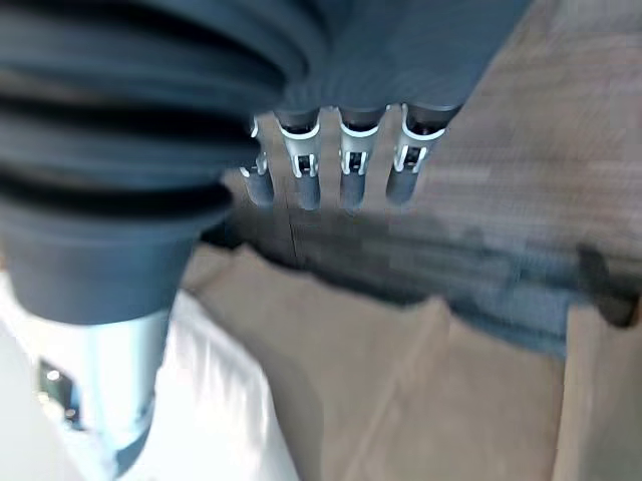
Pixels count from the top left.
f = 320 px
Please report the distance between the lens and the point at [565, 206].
about 57.1 centimetres
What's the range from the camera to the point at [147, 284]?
about 7.9 centimetres
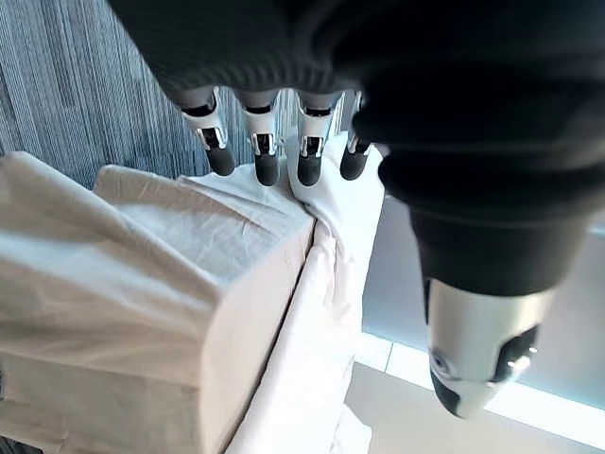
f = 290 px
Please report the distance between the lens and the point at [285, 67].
about 7.3 centimetres
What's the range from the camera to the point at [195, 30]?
about 6.8 centimetres
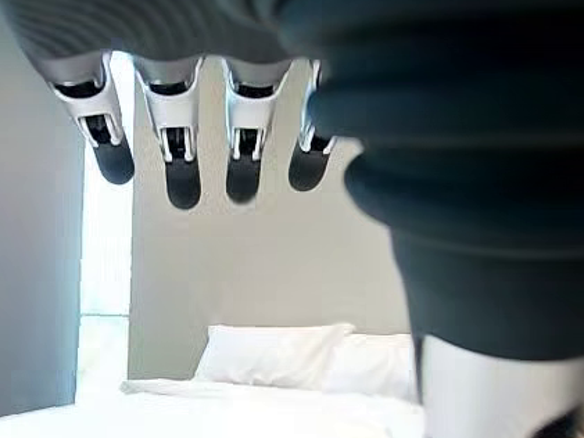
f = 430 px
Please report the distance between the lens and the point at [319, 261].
about 128.1 centimetres
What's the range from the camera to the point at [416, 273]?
about 8.0 centimetres
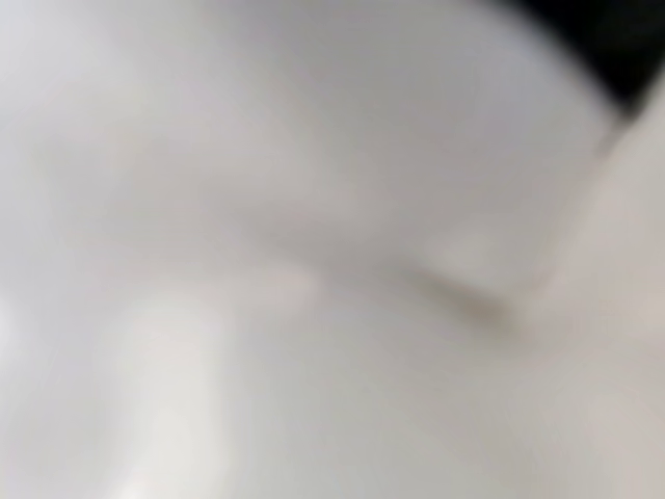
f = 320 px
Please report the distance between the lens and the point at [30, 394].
about 15.0 centimetres
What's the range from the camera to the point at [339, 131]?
about 17.1 centimetres
